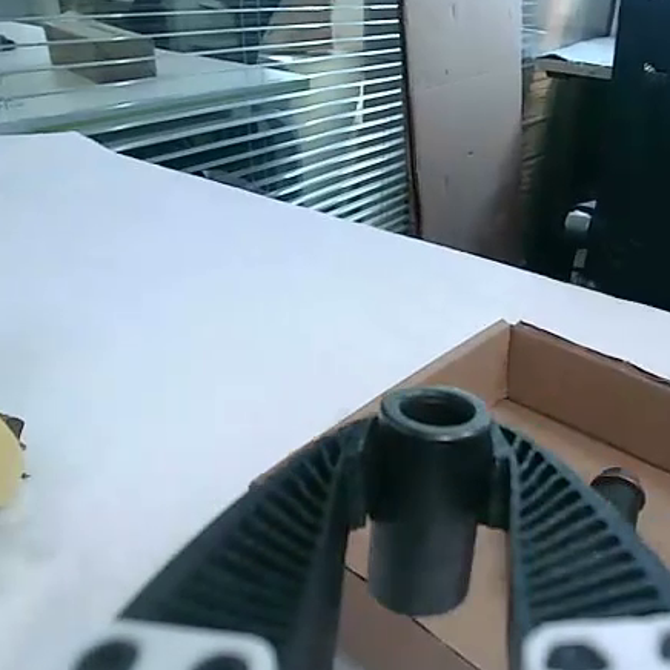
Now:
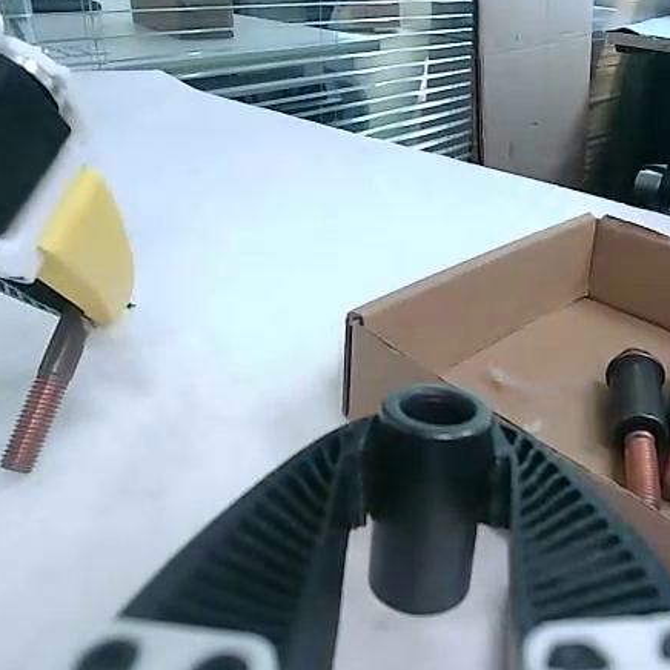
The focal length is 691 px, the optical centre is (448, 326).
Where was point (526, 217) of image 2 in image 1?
[450, 304]
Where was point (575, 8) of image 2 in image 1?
[503, 39]
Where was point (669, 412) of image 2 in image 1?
hidden
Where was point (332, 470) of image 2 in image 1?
on the gripper
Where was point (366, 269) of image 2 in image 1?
[286, 379]
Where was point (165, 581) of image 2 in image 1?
on the gripper
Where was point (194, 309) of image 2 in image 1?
[104, 442]
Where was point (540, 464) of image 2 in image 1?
on the gripper
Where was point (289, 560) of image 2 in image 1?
on the gripper
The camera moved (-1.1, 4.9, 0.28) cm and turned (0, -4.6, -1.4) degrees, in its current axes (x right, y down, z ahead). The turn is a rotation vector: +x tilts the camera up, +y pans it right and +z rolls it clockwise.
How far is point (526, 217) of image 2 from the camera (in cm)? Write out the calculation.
In image 1: (450, 304)
Lens distortion: small
With the camera's turn undone = (450, 304) rotated by (0, 4.6, 1.4) degrees = (506, 305)
Parallax in y = 305 - 217 = 88 px
Pixels from centre = 305 - 326 = -21 px
Depth = (focal length * move down - pixels from centre * move ahead) / parallax = (691 * 4.9 - (-21) * 0.28) / 88 = (3385.9 - (-5.88)) / 88 = 3391.78 / 88 = 38.5 cm
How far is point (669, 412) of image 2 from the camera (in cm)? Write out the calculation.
In image 1: hidden, so can't triangulate
Estimated depth: about 23.6 cm
